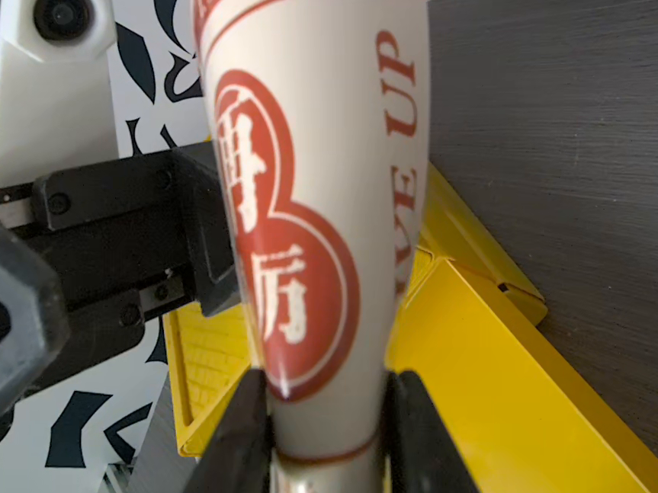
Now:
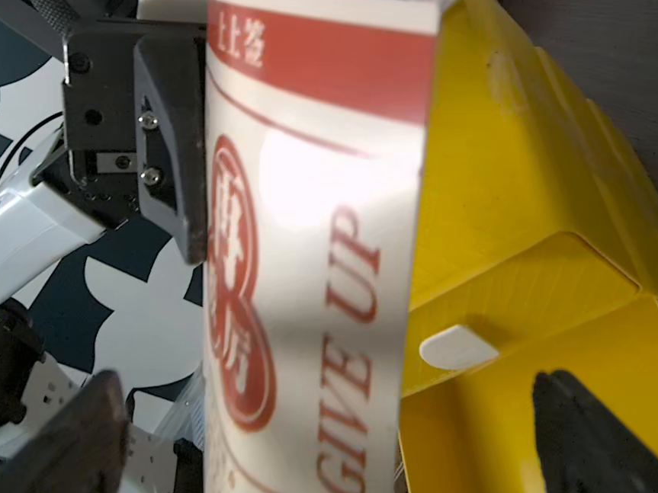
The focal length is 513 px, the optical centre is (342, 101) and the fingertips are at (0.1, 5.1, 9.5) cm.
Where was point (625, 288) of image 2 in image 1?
[425, 261]
